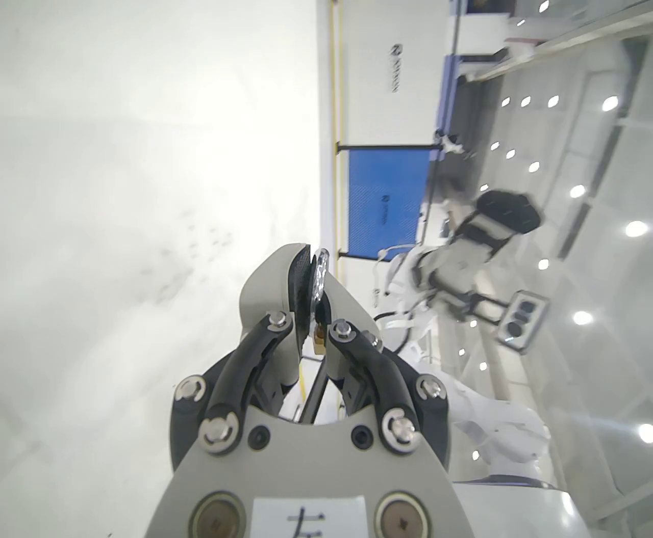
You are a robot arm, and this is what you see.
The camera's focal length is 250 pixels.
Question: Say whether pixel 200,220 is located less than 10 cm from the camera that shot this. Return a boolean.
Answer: False

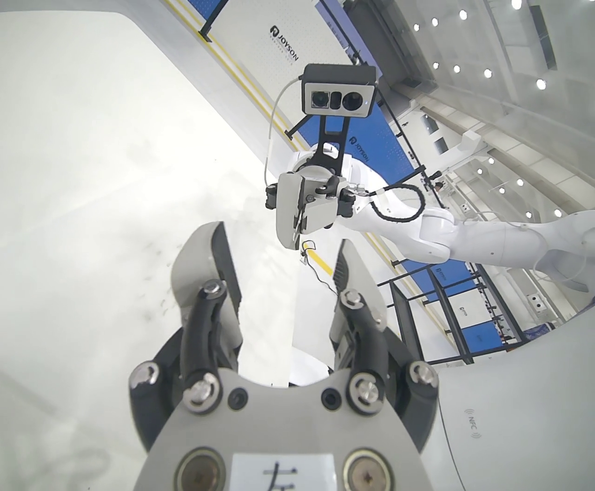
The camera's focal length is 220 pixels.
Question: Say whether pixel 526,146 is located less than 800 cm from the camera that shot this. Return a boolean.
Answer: True

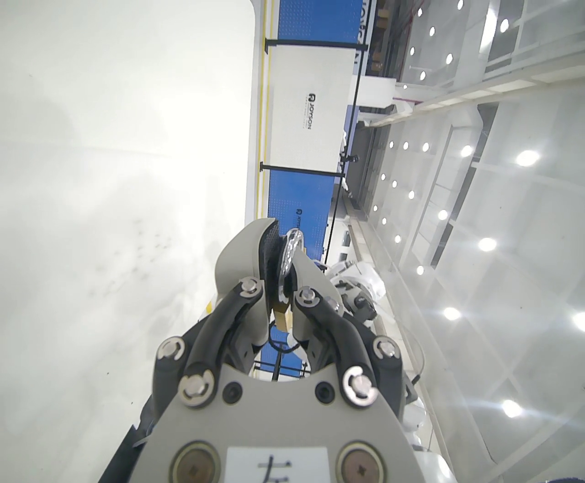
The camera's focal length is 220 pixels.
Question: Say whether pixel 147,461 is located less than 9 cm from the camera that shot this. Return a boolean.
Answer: True

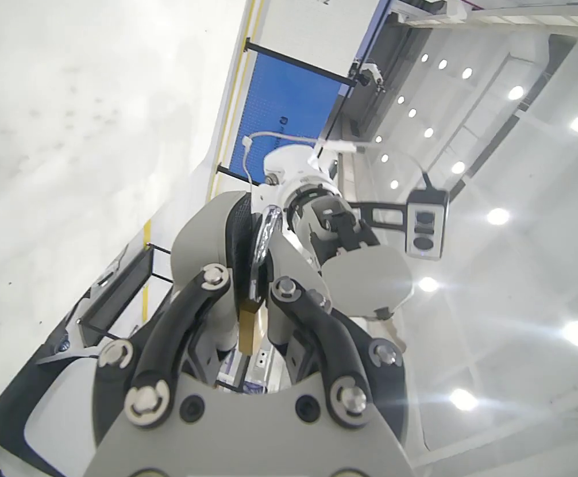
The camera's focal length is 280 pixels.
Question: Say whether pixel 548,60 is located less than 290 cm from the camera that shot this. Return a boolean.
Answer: False

